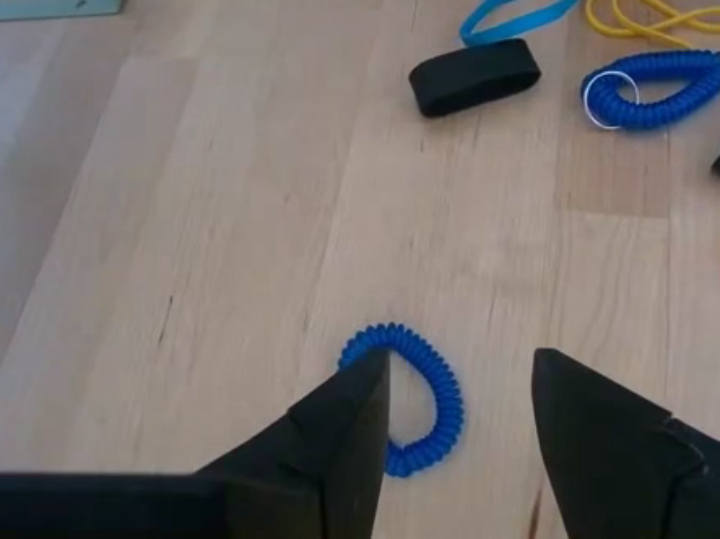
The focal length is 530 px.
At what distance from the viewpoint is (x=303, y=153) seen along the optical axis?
10.04 inches

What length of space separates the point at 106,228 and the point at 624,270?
23.7 cm

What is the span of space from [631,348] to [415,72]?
0.149m

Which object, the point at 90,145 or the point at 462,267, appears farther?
the point at 90,145

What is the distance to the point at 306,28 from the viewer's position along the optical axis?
0.926 ft

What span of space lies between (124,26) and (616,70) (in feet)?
0.878

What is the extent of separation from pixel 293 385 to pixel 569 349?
110mm

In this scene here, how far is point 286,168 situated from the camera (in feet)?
0.835

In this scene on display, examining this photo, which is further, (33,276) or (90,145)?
(90,145)

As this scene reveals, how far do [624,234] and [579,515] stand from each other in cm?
15.4

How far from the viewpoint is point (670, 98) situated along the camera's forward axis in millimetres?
211

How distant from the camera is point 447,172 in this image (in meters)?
0.233

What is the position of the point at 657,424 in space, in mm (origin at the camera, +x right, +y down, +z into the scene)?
(41, 21, 68)

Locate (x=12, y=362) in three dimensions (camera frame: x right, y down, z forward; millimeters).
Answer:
(-157, 43, 252)

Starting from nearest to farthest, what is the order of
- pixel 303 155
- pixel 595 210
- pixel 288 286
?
pixel 595 210
pixel 288 286
pixel 303 155

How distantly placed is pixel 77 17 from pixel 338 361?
0.268m

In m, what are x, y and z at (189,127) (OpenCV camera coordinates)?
(-0.085, -0.072, 0.277)

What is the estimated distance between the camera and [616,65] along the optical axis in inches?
8.77

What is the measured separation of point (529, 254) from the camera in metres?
0.211

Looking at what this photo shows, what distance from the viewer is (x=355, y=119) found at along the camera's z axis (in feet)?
0.836

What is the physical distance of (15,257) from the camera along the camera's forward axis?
273 mm

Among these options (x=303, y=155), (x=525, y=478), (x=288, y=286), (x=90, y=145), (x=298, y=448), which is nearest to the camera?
(x=298, y=448)
